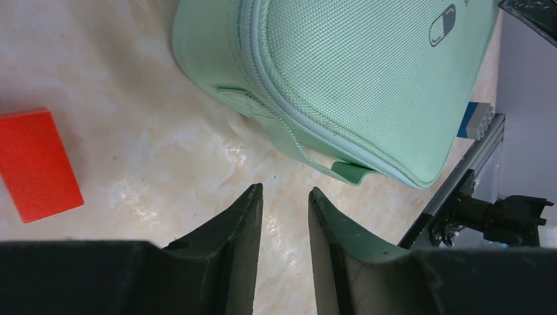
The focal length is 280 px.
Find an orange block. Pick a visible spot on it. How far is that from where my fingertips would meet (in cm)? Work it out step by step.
Where the fingertips would meet: pixel (283, 194), depth ≈ 14.9 cm
Orange block: pixel (39, 165), depth ≈ 13.3 cm
Forward = object depth - fingertip depth = 13.3 - 14.9 = -1.6 cm
Right of the fingertips ≈ -11.5 cm
Down from the fingertips ≈ -1.6 cm
Distance = √(forward² + right² + down²) = √((-1.6)² + (-11.5)² + (-1.6)²) = 11.7 cm
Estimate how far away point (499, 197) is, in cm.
86.3
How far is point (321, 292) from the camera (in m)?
0.094
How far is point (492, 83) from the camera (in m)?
0.612
